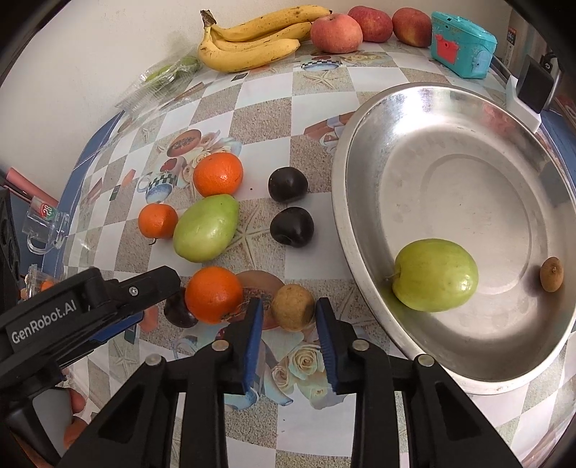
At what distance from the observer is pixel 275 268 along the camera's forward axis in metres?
0.146

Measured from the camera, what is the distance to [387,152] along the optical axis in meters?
0.143

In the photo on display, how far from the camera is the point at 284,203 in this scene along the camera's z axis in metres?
0.158

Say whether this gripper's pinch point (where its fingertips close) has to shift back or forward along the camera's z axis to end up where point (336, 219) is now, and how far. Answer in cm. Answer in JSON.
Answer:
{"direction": "back", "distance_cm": 1.9}

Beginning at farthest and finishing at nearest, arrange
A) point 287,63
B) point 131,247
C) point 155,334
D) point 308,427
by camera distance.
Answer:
1. point 287,63
2. point 131,247
3. point 155,334
4. point 308,427

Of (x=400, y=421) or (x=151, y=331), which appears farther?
(x=151, y=331)

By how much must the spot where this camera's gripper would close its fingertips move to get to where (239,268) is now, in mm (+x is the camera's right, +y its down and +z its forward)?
(-35, -22, 24)

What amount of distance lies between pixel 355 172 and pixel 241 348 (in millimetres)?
113

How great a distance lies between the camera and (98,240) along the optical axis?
22.3cm

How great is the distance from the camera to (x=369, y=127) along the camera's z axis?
13.0 centimetres

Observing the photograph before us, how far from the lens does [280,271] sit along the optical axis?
144 mm

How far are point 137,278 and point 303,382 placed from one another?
0.114 meters

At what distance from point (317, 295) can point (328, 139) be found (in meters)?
0.125

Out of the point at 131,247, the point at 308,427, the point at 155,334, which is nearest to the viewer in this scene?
the point at 308,427

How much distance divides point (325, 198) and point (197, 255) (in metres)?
0.095

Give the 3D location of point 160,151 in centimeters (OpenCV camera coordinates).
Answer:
(-16.5, -12.5, 23.3)

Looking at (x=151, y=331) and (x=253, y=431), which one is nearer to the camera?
(x=253, y=431)

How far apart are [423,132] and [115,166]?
421 millimetres

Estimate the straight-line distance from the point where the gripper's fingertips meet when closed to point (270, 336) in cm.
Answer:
2.2

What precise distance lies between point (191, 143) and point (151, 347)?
8.49 inches

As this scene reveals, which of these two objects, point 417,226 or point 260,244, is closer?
point 417,226

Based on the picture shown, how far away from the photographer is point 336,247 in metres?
0.138

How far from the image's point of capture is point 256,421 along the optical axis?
0.376 ft

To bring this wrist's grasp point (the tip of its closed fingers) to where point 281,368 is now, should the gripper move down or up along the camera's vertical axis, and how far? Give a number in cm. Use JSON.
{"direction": "down", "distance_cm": 3.9}

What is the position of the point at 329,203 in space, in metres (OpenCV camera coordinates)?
(0.029, -0.031, 0.149)

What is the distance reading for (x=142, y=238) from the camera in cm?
19.2

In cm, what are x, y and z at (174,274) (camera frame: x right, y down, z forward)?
(-7.1, 1.7, 12.6)
